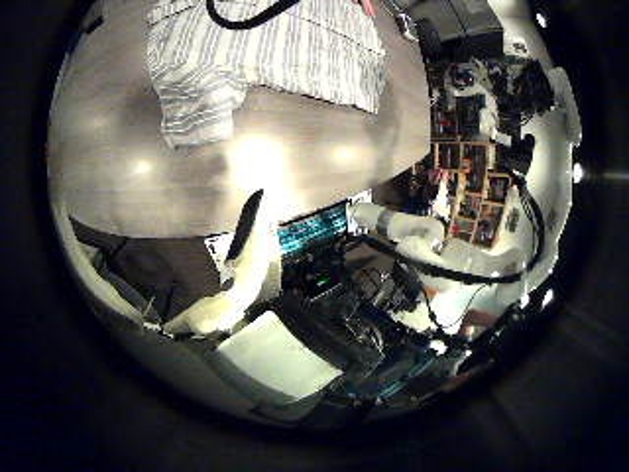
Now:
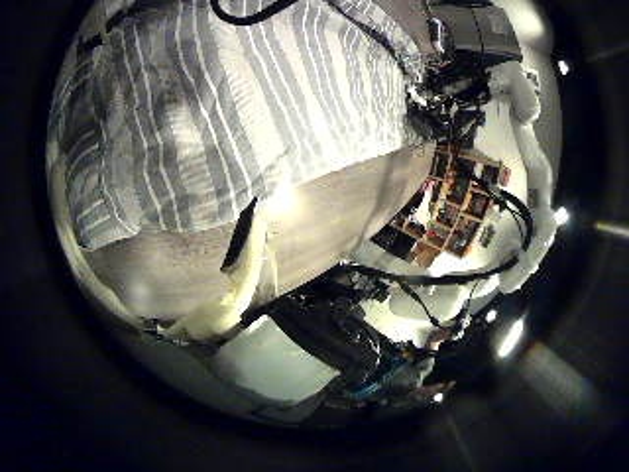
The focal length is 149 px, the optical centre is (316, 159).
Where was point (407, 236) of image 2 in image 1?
hidden
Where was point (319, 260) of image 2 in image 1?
[315, 187]
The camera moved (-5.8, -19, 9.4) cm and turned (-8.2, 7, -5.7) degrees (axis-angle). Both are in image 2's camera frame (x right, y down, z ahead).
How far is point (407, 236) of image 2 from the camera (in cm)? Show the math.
In image 1: hidden, so can't triangulate
Estimated depth ≈ 214.0 cm
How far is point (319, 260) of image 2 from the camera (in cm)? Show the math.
In image 1: (315, 187)
Lens distortion: too large to triangulate
Estimated depth ≈ 26.4 cm
